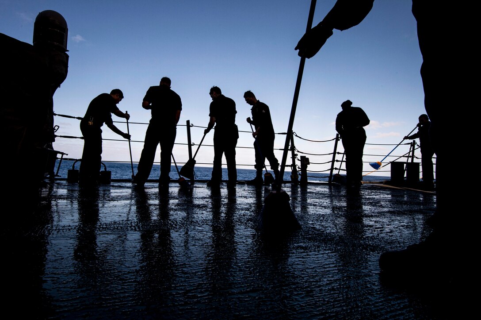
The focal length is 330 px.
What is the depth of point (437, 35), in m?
1.824
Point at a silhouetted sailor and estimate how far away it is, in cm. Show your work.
Position in the image: (159, 131)
Edge pixels: (159, 187), (167, 77)
Size in pixels = √((167 - 159)² + (187 - 77)²) = 110 px
Actual size ≈ 156.2 cm
Depth = focal length × actual size / size in pixels = 330 × 156.2 / 110 = 468.6 cm
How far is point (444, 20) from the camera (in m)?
1.806
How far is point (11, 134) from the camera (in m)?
2.999
